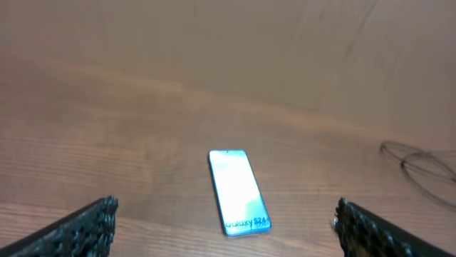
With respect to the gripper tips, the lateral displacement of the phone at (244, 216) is 0.025 metres right.
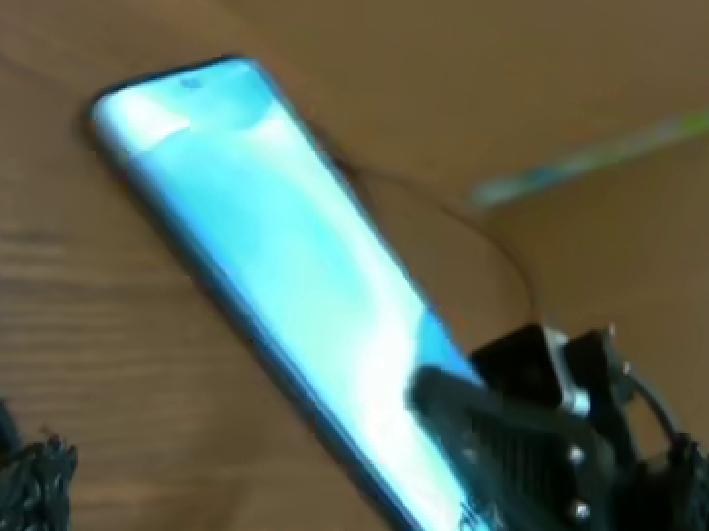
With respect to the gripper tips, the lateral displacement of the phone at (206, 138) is 0.043 metres left.
